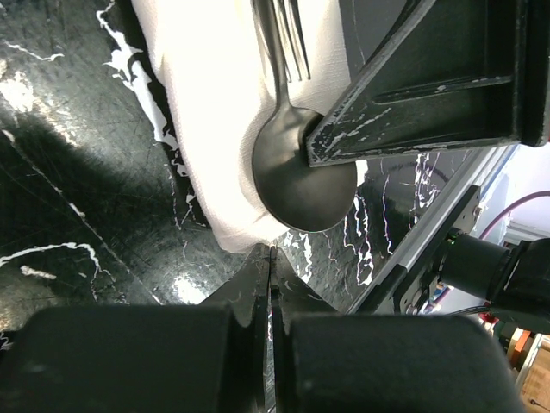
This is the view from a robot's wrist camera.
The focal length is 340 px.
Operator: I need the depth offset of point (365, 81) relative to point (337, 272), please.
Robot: -12.4 centimeters
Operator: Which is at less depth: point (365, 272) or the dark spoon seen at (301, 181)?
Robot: The dark spoon seen at (301, 181)
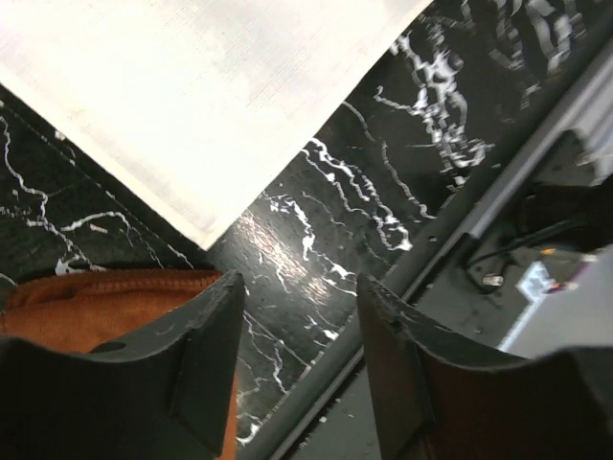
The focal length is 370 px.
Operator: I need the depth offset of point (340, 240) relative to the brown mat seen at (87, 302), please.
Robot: 9.0 centimeters
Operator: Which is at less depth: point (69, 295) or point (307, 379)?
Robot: Point (69, 295)
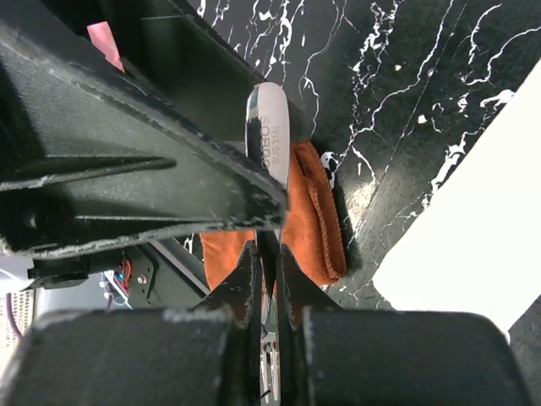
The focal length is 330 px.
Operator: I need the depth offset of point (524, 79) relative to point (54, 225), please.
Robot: 12.4 centimeters
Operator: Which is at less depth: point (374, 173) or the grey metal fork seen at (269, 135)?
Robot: The grey metal fork seen at (269, 135)
